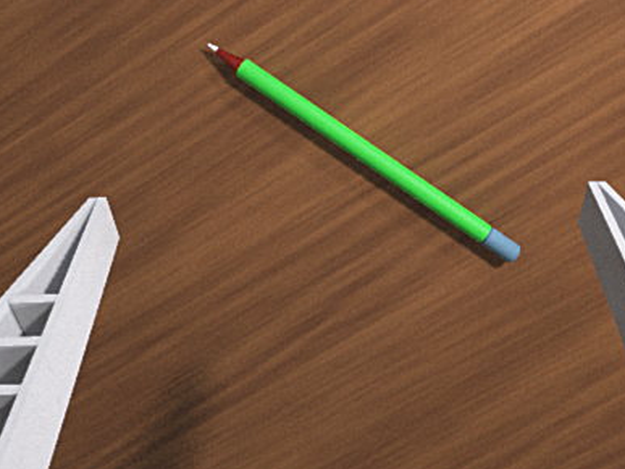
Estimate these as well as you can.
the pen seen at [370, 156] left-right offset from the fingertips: right: 1 centimeter
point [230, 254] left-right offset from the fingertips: left: 4 centimeters
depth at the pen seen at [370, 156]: 25 centimeters
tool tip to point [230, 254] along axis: 9 centimeters
